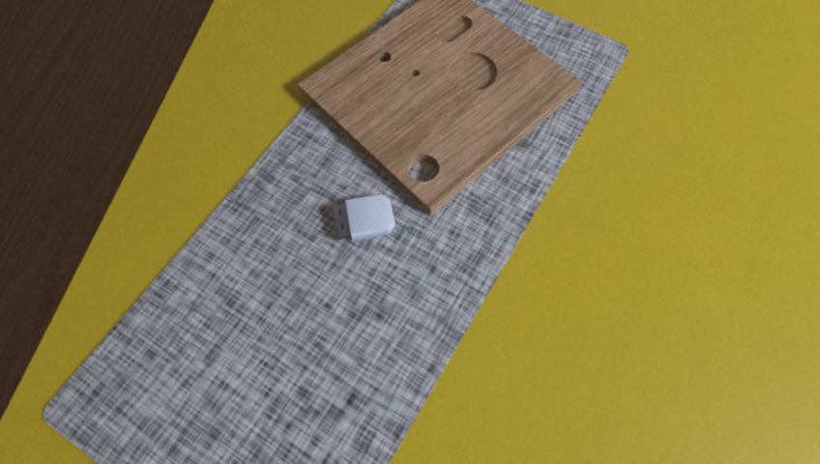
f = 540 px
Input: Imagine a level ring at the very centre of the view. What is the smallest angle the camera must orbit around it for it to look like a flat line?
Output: 65 deg
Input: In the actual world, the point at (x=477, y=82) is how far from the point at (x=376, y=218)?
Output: 6.3 inches
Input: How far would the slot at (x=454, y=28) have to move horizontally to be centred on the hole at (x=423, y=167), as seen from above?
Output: 6.0 inches
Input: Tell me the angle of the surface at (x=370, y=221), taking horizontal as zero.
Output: 0 deg
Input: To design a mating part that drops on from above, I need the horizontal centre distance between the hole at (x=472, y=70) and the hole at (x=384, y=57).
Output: 3.1 inches
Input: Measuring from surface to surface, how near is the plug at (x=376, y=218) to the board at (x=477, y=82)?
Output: 0.6 inches
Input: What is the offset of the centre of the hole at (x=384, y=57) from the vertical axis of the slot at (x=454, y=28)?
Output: 2.8 inches
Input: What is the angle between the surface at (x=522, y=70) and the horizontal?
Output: 0 deg
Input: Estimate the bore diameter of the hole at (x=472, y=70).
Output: 1.7 inches
